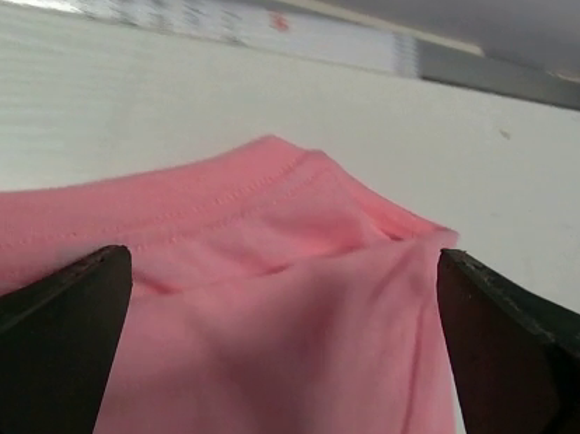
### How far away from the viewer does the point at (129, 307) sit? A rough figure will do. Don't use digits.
Sixteen centimetres.

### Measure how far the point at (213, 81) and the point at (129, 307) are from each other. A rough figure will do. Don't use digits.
Eight centimetres.

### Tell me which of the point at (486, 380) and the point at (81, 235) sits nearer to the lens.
The point at (486, 380).

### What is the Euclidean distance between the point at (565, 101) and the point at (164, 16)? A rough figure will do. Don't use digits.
Twenty-seven centimetres.

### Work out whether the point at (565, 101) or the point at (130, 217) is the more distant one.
The point at (565, 101).

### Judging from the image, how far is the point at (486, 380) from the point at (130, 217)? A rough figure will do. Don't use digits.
Ten centimetres.

